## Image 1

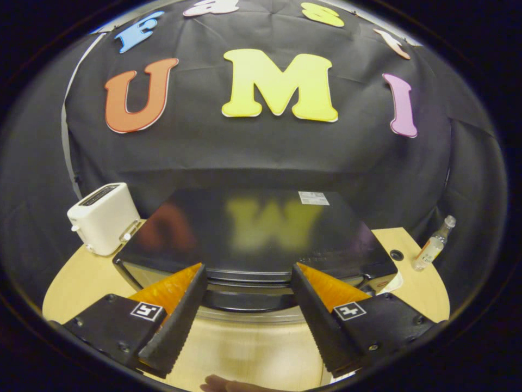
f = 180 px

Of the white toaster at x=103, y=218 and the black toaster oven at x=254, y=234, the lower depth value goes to the black toaster oven.
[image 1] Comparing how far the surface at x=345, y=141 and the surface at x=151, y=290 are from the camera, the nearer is the surface at x=151, y=290.
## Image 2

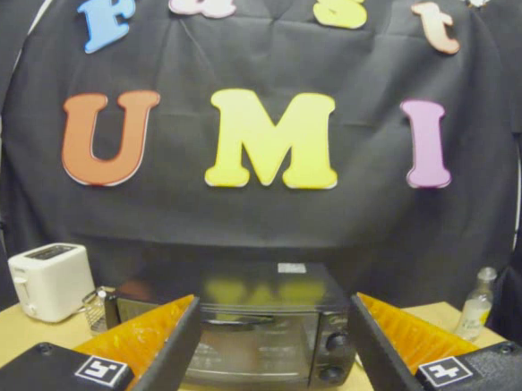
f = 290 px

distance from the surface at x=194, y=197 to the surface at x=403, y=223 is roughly 58 cm
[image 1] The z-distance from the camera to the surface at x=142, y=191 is 52 cm.
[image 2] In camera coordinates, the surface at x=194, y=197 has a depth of 74 cm.
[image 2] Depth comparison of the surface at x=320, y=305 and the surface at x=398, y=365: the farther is the surface at x=320, y=305.
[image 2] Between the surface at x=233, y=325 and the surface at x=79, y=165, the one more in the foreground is the surface at x=233, y=325.
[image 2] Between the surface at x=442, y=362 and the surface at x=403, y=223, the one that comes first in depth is the surface at x=442, y=362.
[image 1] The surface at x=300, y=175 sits 52 cm from the camera.
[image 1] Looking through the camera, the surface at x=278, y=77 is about 40 cm away.
